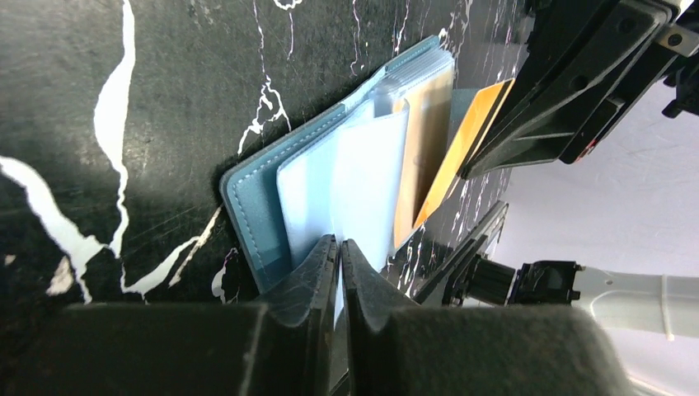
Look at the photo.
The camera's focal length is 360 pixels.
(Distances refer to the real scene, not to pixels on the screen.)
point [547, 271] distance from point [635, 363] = 41.9 cm
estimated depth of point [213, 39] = 9.0 cm
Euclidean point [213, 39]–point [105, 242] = 5.5 cm
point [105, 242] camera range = 8.1 cm
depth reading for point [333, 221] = 14.2 cm
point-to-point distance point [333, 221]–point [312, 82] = 5.3 cm
